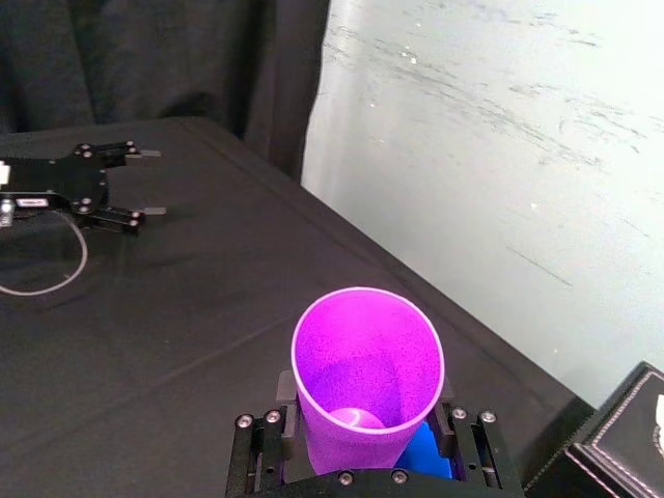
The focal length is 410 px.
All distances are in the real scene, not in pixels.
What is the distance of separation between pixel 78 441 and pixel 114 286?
17.6 cm

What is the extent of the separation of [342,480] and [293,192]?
0.573 meters

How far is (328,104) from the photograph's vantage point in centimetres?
97.2

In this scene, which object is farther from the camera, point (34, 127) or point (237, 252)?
point (34, 127)

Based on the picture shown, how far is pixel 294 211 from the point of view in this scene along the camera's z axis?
0.615 meters

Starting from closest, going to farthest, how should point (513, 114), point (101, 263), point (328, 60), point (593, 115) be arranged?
point (101, 263)
point (593, 115)
point (513, 114)
point (328, 60)

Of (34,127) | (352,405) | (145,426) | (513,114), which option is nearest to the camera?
(352,405)

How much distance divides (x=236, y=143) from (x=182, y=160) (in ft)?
0.390

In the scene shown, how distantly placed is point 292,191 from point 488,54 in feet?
1.238

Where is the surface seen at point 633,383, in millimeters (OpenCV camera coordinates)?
(228, 98, 310)

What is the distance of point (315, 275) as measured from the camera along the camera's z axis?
0.506 m

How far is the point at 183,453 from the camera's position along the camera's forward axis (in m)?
0.315

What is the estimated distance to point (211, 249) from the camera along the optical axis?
517mm

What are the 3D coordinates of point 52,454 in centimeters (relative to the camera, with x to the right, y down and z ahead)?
(-21.1, 14.9, 30.2)

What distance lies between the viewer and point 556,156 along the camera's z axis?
60.0 centimetres

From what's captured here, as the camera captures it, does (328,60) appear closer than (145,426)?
No

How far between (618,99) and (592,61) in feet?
0.198

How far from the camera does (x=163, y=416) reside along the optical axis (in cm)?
33.6

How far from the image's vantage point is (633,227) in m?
0.547

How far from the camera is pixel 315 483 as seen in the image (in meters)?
0.117

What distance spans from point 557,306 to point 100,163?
67.2cm

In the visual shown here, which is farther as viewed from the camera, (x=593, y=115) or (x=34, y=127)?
(x=34, y=127)

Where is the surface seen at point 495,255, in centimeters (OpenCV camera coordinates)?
(28.5, 0.0, 73.1)
